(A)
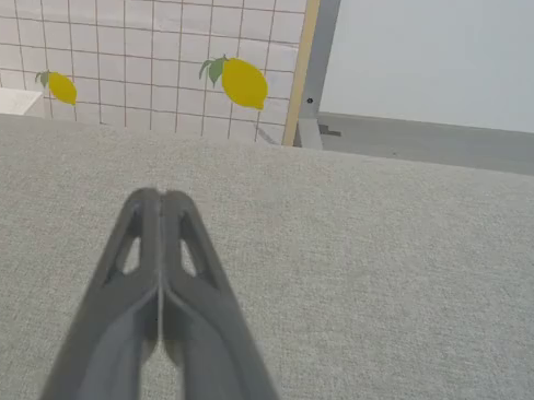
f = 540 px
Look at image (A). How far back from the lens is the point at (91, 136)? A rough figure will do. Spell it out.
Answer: forty-three centimetres
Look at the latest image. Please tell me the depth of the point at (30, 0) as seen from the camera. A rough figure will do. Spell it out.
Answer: eighty-five centimetres
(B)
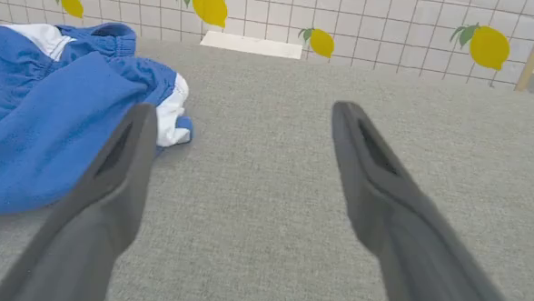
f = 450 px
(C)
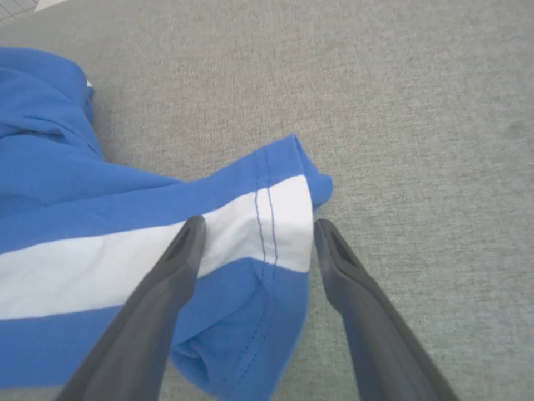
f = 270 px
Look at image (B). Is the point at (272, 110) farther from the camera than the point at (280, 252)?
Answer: yes
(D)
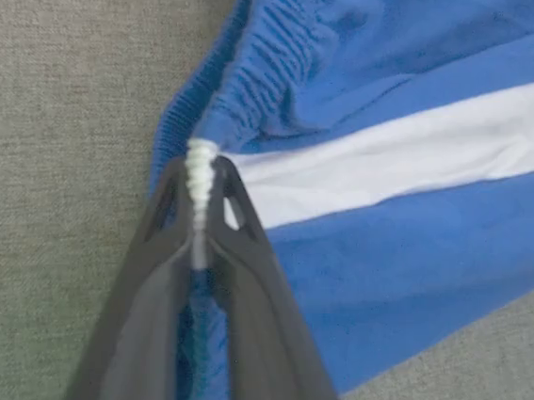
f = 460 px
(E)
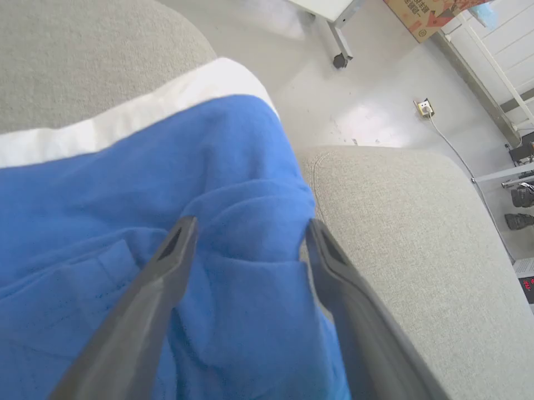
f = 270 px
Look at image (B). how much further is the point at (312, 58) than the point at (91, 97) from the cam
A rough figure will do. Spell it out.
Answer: seventy-one centimetres
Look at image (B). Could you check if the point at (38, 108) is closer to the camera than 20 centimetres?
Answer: no
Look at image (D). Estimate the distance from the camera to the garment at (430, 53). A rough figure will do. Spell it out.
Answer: sixteen centimetres
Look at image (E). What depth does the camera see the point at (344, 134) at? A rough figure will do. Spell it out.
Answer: one hundred four centimetres
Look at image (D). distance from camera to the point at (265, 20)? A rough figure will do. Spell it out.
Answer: twelve centimetres
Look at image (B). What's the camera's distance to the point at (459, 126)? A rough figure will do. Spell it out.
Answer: thirty-eight centimetres
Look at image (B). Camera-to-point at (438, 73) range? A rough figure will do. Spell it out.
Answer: ninety-six centimetres
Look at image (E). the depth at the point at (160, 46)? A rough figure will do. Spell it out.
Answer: twenty-three centimetres
